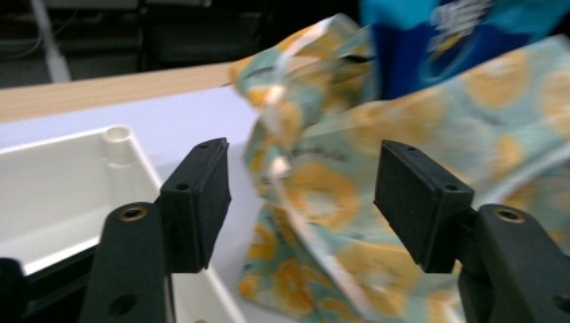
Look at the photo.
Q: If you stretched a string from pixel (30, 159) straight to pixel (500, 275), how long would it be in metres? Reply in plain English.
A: I'd say 0.244 m.
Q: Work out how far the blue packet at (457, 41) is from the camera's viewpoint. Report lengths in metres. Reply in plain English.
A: That's 0.190 m.
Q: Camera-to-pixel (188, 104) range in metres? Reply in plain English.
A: The camera is 0.385 m from pixel (188, 104).
